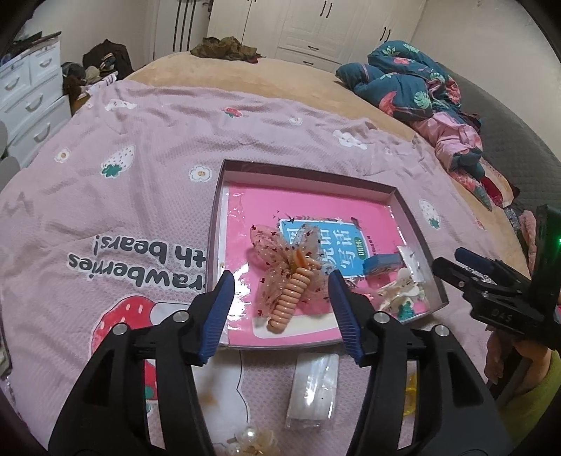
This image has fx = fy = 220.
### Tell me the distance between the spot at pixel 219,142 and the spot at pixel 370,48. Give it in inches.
About 107.4 inches.

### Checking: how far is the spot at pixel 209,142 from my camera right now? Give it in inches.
About 13.0 inches.

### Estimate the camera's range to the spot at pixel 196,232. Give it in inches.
About 9.3 inches.

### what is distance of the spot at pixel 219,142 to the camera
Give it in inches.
About 13.2 inches.

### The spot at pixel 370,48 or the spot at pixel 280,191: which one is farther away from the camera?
The spot at pixel 370,48.

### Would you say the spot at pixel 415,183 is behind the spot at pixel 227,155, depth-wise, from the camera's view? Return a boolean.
True

